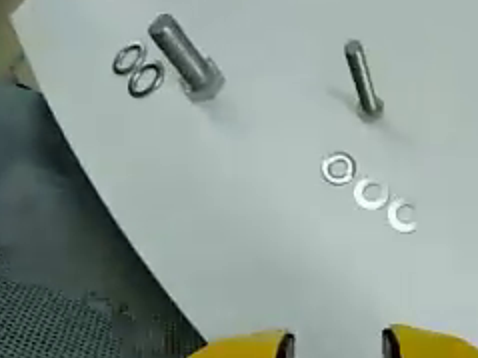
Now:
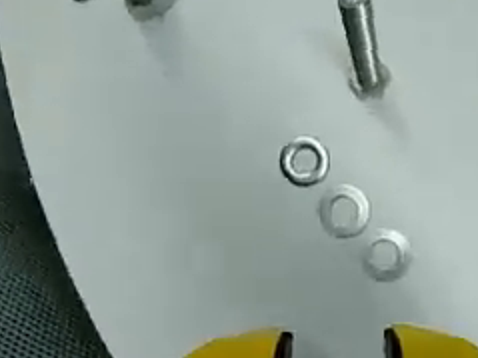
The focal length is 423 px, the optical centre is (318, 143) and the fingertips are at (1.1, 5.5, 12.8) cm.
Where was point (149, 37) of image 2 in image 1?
[207, 113]
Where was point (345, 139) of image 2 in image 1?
[362, 151]
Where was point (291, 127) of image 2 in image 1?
[323, 151]
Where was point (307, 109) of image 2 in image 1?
[332, 137]
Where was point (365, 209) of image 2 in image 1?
[385, 194]
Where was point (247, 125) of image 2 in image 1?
[289, 158]
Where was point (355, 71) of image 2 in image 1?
[359, 101]
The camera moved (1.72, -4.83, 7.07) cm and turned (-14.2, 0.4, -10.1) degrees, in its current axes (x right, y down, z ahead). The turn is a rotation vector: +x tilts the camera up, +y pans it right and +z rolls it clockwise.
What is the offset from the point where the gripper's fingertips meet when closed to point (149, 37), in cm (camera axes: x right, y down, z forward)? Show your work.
Same point in image 1: (207, 113)
Lens distortion: too large to triangulate
Estimated depth ~ 19.5 cm
Right of the camera ~ -8.5 cm
Down from the camera ~ -5.3 cm
Offset = (right, down, depth) - fingertips = (-8.5, -5.3, 19.5) - (1.1, 5.5, 12.8) = (-9.6, -10.8, 6.7) cm
If I closed now, would that point be between the fingertips? no
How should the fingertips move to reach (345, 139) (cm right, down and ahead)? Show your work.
Same point in image 1: (362, 151)
Lens distortion: small
Without the rotation = (362, 151) rotated by (14.2, -0.4, 10.1) degrees = (367, 53)
Parallax in y = 53 - 139 = -86 px
Pixels from centre = 53 - 143 = -90 px
Depth = (focal length * move down - pixels from centre * move ahead) / parallax = (423 * (-4.83) - (-90) * 7.07) / (-86) = (-2043.09 - (-636.3)) / (-86) = -1406.79 / (-86) = 16.4 cm
Right of the camera = (x - centre x) * depth / focal length = (345 - 318) * 16.4 / 423 = 1.0 cm
Down from the camera = (y - centre y) * depth / focal length = (139 - 143) * 16.4 / 423 = -0.2 cm
Offset = (right, down, depth) - fingertips = (1.0, -0.2, 16.4) - (1.1, 5.5, 12.8) = (-0.1, -5.7, 3.6) cm
If I closed now, would that point be between the fingertips? no
